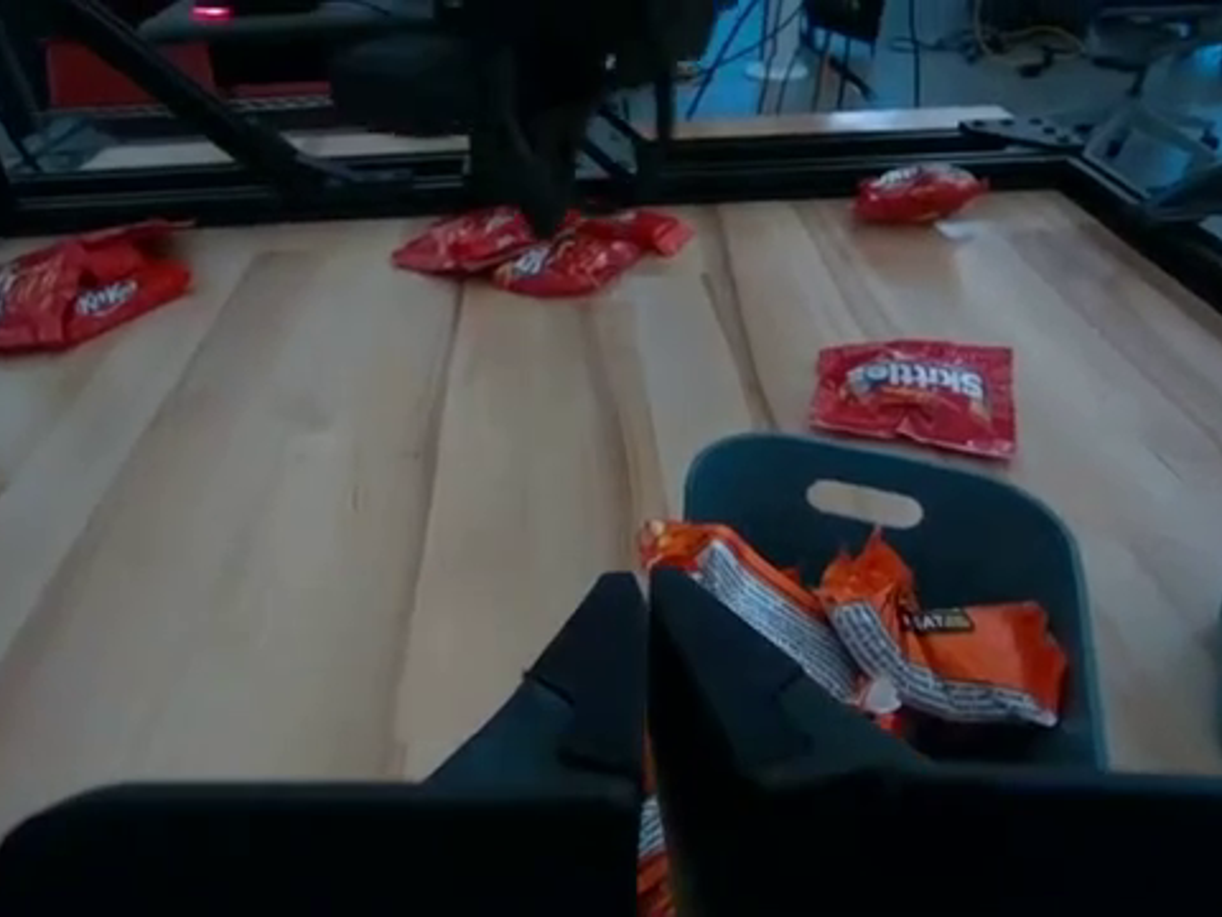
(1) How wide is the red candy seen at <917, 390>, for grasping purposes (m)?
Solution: 0.079
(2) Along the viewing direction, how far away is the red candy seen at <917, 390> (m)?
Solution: 0.352
